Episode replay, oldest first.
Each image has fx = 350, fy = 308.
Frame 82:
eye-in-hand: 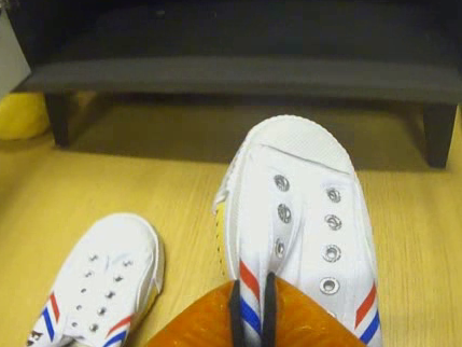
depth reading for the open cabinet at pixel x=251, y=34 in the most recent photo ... 34 cm
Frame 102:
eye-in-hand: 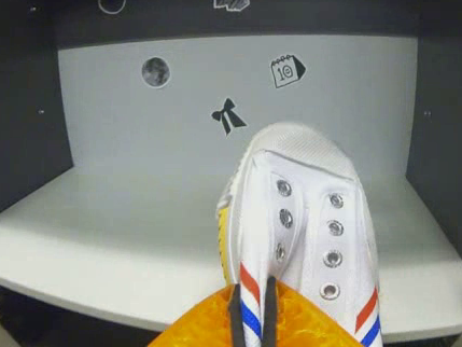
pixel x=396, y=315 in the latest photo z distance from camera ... 21 cm
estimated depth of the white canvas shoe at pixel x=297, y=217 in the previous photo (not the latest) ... 16 cm
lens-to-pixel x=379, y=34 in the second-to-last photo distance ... 32 cm
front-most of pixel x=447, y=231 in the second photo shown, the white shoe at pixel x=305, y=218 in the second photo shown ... The white shoe at pixel x=305, y=218 in the second photo shown
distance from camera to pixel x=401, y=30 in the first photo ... 32 cm
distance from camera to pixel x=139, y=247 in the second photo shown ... 31 cm
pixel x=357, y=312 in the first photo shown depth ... 14 cm
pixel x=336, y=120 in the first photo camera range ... 41 cm
